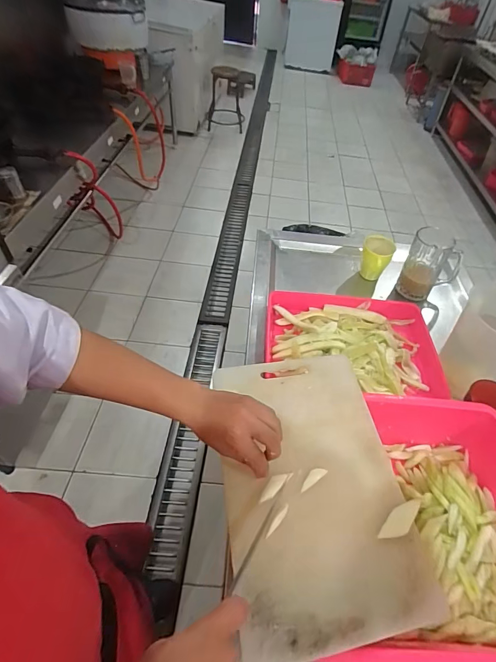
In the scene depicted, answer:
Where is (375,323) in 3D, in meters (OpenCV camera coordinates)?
(0.299, -0.018, 0.841)

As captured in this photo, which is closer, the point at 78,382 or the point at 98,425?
the point at 78,382

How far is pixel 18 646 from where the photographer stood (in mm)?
249

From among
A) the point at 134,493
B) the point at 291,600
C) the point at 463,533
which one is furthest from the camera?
the point at 134,493

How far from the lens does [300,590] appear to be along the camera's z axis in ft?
1.405

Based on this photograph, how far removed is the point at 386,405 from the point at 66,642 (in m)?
0.474

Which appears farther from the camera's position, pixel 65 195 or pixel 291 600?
pixel 65 195

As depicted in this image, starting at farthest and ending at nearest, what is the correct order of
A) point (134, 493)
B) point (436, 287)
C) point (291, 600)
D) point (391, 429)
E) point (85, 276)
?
point (85, 276) > point (134, 493) > point (436, 287) > point (391, 429) > point (291, 600)

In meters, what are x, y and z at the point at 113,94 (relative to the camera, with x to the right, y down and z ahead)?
(-0.764, -1.360, 2.093)

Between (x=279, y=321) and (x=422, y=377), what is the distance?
329 mm

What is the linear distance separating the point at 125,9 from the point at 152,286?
1.577 m

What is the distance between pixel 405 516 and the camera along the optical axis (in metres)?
0.470

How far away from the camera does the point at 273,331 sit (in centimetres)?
83.5

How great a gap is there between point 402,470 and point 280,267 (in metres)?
0.562

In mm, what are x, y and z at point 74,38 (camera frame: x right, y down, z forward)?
(-985, -1671, 2078)

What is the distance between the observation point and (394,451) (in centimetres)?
65.9

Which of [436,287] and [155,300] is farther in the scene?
[155,300]

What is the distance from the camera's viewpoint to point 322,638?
1.312 ft

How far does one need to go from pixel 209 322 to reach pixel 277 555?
5.085 feet

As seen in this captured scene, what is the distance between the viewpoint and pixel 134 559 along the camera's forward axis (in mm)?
669

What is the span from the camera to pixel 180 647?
1.048ft

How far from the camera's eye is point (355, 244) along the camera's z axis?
1.022m

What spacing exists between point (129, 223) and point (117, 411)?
1.357 m
